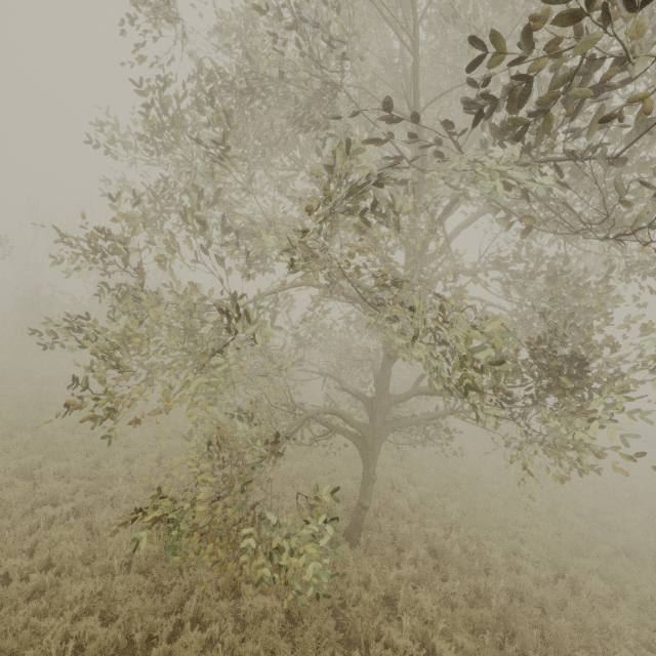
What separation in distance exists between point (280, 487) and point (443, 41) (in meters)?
13.1

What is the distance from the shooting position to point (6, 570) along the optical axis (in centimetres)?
632

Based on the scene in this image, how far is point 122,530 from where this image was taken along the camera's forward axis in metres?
7.31

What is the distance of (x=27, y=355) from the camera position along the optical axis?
1909 cm

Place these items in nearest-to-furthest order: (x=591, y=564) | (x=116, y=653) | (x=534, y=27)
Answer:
(x=534, y=27) < (x=116, y=653) < (x=591, y=564)

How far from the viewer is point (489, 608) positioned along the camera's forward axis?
7.57 meters

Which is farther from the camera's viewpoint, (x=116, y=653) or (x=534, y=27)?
(x=116, y=653)

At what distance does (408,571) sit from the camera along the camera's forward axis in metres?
8.51

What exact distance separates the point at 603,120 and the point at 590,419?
469 cm

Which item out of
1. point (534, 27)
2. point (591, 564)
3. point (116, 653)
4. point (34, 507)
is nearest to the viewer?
point (534, 27)

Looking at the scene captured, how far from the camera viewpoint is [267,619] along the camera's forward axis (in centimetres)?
660

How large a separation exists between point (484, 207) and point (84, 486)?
42.3ft

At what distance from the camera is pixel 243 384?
10.5 metres

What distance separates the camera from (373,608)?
7.17 m

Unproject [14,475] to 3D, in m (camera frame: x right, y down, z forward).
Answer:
(-8.68, 4.08, 9.09)

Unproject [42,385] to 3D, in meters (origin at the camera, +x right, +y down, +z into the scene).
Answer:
(-13.04, 2.65, 14.98)

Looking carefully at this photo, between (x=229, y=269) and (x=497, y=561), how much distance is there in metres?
10.3

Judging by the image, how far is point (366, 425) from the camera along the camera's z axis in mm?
8672

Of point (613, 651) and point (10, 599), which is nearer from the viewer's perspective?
point (10, 599)

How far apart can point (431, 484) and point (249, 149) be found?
12.9m

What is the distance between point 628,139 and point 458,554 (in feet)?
31.7

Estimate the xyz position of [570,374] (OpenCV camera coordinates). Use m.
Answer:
(3.71, 0.71, 5.02)

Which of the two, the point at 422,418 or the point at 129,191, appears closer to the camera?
the point at 129,191
